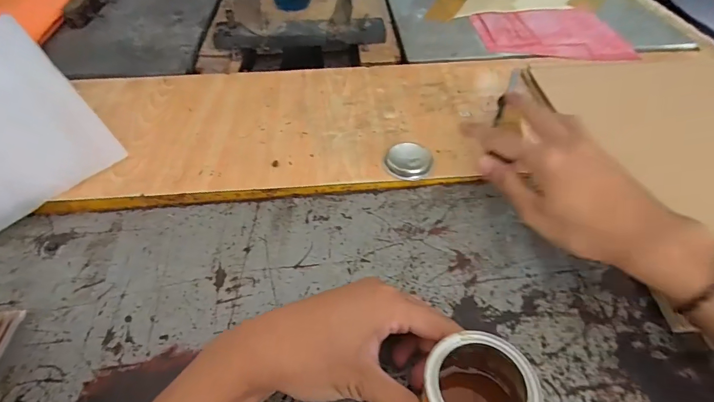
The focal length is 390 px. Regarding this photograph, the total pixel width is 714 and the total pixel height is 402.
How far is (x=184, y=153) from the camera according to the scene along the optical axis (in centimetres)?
40.8

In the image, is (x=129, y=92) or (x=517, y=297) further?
(x=129, y=92)

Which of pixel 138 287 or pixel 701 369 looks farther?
pixel 138 287

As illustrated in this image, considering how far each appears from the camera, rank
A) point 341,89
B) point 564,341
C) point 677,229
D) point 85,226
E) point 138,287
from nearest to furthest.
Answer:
point 677,229 → point 564,341 → point 138,287 → point 85,226 → point 341,89

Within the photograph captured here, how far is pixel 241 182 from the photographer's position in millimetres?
379

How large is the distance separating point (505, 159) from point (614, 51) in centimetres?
37.2

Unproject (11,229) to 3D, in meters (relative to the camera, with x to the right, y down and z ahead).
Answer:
(-0.310, 0.026, 0.352)

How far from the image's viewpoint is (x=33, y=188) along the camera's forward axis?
1.207 feet

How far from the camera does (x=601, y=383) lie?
0.835ft

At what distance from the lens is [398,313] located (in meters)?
0.23

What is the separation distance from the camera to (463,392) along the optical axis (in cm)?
26.5

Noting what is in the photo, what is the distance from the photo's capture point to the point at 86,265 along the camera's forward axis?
329mm

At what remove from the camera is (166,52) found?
55.3 cm

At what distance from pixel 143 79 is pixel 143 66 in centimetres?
4.1

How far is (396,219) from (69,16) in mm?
624

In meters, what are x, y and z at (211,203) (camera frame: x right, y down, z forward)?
(-0.138, 0.002, 0.372)

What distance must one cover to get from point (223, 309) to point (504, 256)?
8.93 inches

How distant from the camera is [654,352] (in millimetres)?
265

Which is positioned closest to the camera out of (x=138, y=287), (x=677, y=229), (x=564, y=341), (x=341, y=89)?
(x=677, y=229)

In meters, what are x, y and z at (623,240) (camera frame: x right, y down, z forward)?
(0.173, 0.025, 0.254)

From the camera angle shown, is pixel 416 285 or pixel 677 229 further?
pixel 416 285

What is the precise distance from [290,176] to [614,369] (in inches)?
11.72

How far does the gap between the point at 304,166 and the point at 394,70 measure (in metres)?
0.21
